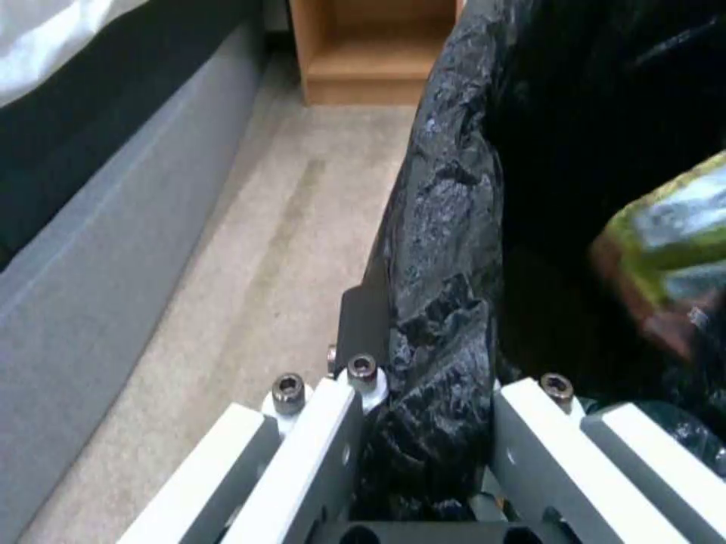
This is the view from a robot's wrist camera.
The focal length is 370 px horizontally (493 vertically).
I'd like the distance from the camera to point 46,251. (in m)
0.432 meters

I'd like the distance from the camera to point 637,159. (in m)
0.176 meters

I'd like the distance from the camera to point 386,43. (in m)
1.025 meters

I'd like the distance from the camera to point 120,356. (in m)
0.530 meters

